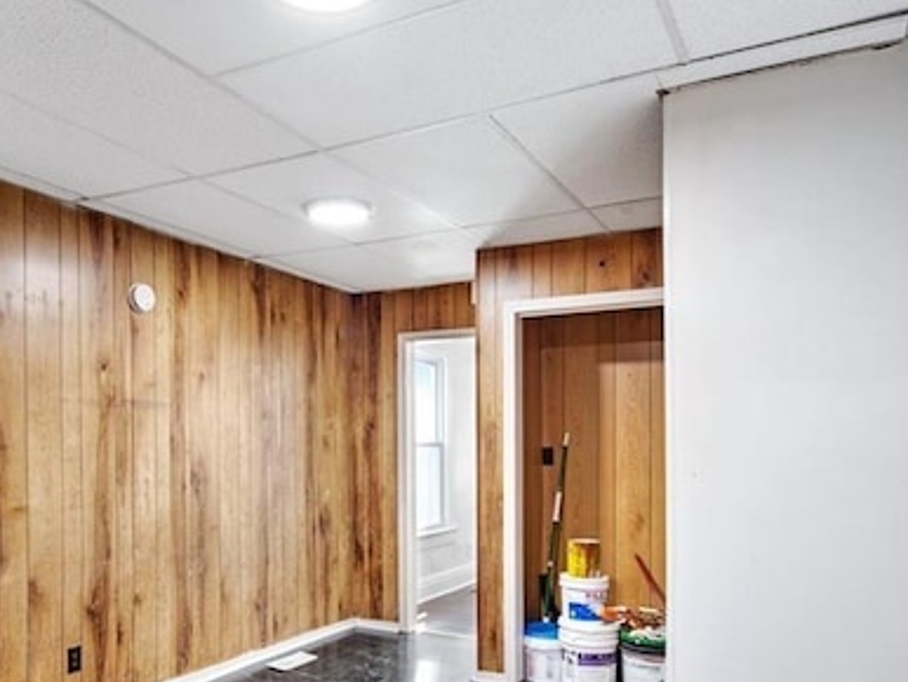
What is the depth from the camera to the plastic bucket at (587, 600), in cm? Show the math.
Edges: (560, 597), (608, 597)
Real size parallel to the image plane ~ 25.7 cm
Size in the image = 608 - 560 = 48 px
Focal length ~ 780 px
Depth = focal length * real size / size in the image = 780 * 25.7 / 48 = 417.6 cm
